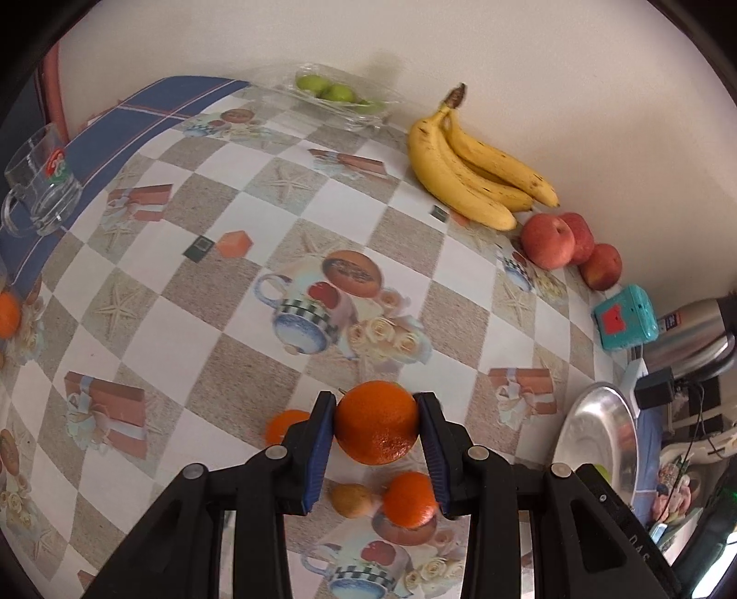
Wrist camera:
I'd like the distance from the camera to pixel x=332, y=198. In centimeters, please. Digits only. 25.2
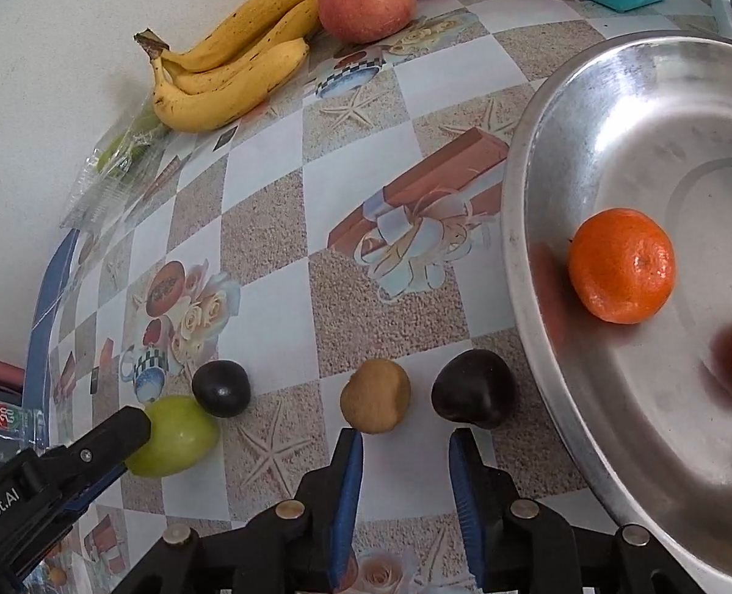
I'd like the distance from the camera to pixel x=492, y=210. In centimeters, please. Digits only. 14.4
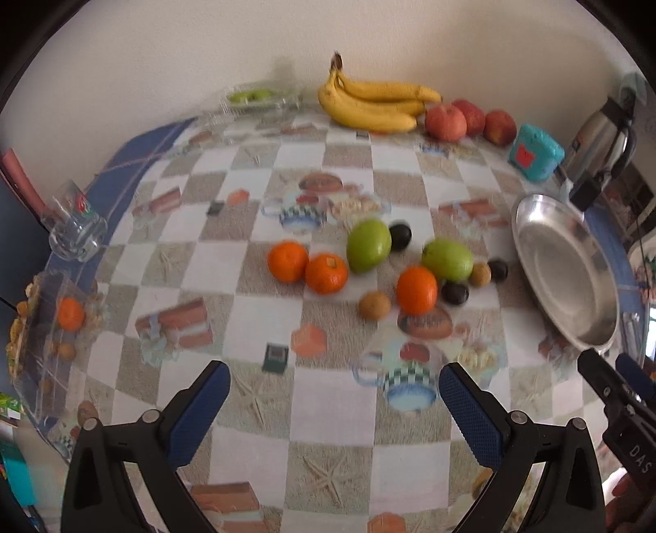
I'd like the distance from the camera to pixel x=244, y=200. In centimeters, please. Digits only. 28.0
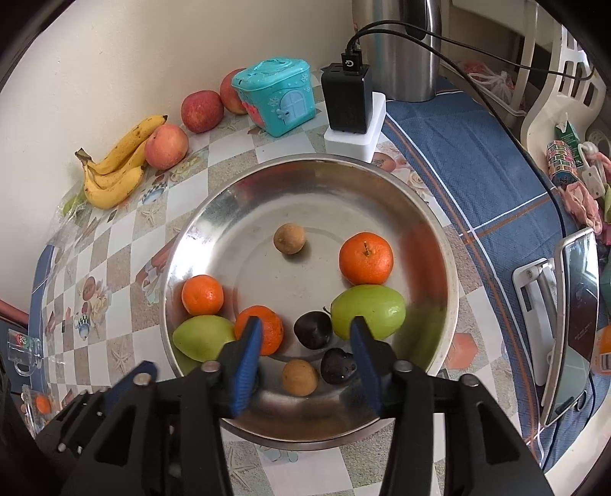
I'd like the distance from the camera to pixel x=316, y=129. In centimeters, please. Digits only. 25.7
